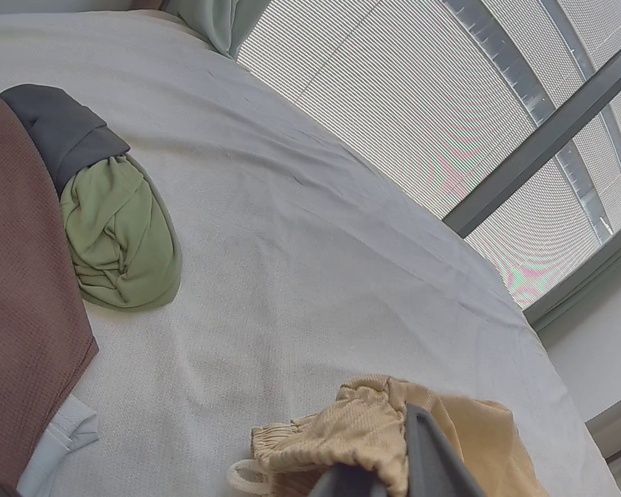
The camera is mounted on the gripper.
Which is the more faraway one, point (441,149) or point (310,224)?
A. point (310,224)
B. point (441,149)
B. point (441,149)
Point (356,157) — depth?
A. 148cm
B. 103cm
B. 103cm
Do you think point (203,370) or point (549,97) is closer to the camera?
A. point (203,370)
B. point (549,97)
A. point (203,370)
Give me the range from the camera to point (226,100).
A. 35cm
B. 62cm
B. 62cm
Please report the distance between the lens and point (496,290).
A. 443cm
B. 213cm
C. 102cm
C. 102cm
